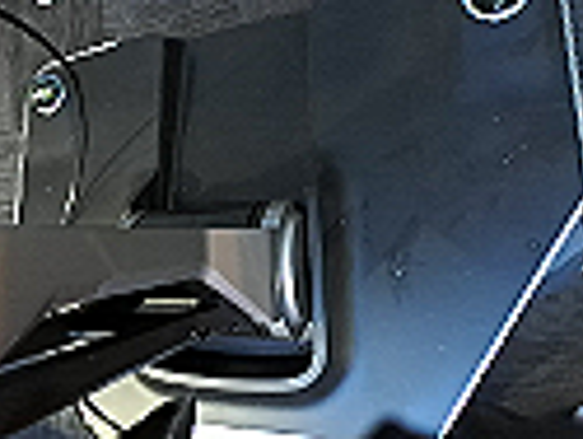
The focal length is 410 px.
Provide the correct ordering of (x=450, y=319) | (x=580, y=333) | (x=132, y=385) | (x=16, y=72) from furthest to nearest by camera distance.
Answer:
(x=16, y=72), (x=580, y=333), (x=132, y=385), (x=450, y=319)

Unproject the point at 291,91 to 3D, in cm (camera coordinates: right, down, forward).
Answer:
(-0.1, -15.2, 48.4)

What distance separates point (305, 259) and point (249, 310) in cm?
9.5

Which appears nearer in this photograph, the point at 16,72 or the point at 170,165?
the point at 170,165

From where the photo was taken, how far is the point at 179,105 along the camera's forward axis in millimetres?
517

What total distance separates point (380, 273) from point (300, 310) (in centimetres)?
8.9

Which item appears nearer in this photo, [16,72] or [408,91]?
[408,91]

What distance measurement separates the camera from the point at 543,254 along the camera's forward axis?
35.6 centimetres

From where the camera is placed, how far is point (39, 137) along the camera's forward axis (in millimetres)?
540

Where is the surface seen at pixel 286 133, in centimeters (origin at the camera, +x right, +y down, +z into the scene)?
(-0.6, -9.9, 47.1)

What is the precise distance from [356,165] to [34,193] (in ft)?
1.418

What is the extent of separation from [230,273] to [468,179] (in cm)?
23.9

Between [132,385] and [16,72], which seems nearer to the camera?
[132,385]

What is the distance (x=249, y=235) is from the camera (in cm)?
29.0

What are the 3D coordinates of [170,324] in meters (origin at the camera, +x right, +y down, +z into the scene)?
(-0.068, 0.059, 0.222)

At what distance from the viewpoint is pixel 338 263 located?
39.5 centimetres

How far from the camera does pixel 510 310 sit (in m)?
0.355

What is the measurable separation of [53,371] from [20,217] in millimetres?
466

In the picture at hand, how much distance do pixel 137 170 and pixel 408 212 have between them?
31.6cm

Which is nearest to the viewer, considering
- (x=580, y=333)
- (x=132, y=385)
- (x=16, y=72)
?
(x=132, y=385)

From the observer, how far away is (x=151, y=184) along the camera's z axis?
1.565 feet

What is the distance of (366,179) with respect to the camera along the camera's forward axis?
0.405 metres

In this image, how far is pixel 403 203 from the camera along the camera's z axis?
39.2 cm
